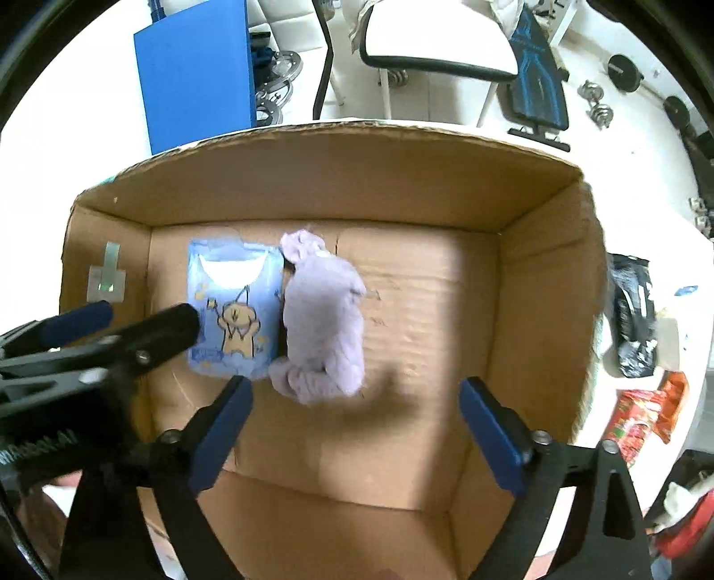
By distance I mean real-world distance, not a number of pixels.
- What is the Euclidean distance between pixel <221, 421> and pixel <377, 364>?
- around 4.6 inches
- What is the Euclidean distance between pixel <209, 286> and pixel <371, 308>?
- around 4.3 inches
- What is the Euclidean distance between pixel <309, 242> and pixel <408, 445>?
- around 6.2 inches
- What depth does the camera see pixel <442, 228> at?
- around 6.8 inches
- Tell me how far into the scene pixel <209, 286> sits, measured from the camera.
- around 6.3 inches
